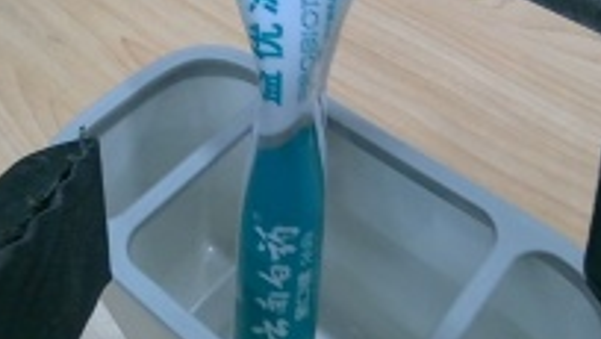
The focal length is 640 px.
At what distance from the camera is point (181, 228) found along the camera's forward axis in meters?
0.188

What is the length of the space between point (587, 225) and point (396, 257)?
0.444 ft

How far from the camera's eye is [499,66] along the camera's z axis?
1.163ft

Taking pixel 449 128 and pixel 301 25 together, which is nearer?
pixel 301 25

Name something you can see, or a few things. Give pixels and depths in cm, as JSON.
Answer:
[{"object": "toothpaste tube", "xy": [301, 57], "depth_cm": 13.8}, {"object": "grey holder", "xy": [493, 222], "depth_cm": 16.3}]

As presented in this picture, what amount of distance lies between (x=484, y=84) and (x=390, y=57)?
0.053 meters

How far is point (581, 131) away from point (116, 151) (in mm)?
239

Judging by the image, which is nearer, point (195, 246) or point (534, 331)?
point (534, 331)

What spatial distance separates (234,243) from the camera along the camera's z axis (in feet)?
0.716

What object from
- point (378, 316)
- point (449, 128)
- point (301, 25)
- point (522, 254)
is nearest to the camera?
point (301, 25)

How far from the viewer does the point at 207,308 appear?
23.6 cm

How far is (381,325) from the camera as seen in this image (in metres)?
0.243

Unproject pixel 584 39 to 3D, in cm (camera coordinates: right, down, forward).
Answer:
(16.5, -7.5, 36.8)

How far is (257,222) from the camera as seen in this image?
16.7 centimetres

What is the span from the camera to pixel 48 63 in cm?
35.1

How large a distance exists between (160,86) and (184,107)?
0.049ft

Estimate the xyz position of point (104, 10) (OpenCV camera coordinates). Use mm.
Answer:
(-118, -96, 378)

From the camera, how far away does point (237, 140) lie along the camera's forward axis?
183mm
